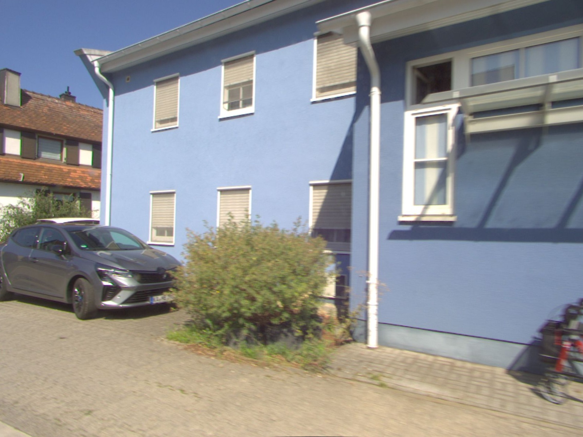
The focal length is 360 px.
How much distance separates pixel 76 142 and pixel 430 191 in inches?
722

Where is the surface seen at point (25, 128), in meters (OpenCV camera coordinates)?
(-11.52, -3.78, 16.38)

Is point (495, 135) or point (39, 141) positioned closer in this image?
point (495, 135)

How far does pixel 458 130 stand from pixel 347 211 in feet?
8.57

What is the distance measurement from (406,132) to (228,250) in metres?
2.57

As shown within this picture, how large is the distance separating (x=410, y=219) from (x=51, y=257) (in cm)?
573

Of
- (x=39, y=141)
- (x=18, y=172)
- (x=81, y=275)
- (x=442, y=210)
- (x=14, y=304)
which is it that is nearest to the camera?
(x=442, y=210)

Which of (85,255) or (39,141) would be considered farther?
(39,141)

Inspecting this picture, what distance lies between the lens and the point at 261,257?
4.19m

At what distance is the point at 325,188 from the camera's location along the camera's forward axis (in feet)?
21.8

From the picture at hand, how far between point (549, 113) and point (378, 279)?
2464 mm

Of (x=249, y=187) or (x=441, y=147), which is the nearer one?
(x=441, y=147)

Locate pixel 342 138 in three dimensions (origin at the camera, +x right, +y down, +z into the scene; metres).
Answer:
(0.94, -1.39, 6.47)

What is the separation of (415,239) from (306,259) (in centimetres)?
134

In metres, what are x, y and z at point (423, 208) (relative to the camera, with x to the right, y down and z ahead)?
(1.63, -0.12, 4.30)

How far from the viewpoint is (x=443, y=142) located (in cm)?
427

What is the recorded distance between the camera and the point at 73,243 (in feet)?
20.0

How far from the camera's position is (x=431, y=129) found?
4342mm

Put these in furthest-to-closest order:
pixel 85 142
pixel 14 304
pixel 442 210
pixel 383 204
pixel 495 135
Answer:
pixel 85 142
pixel 14 304
pixel 383 204
pixel 442 210
pixel 495 135

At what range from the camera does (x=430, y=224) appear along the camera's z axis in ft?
13.6

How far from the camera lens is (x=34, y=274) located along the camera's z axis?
643 cm

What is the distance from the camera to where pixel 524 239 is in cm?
359

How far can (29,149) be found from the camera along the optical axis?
1655 centimetres
